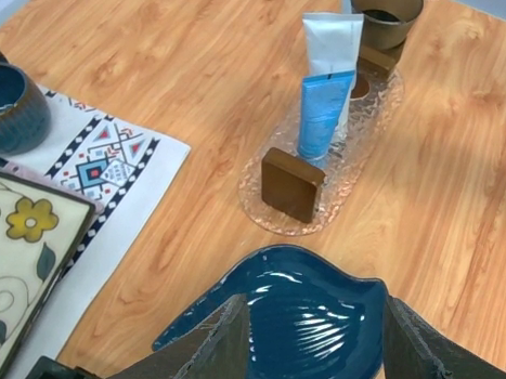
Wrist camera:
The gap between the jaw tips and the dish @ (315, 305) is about 29.4 centimetres.
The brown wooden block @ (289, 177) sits 30.4 centimetres from the gripper's fingertips.
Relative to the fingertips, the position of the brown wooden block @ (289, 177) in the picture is higher.
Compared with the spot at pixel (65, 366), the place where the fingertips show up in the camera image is higher.
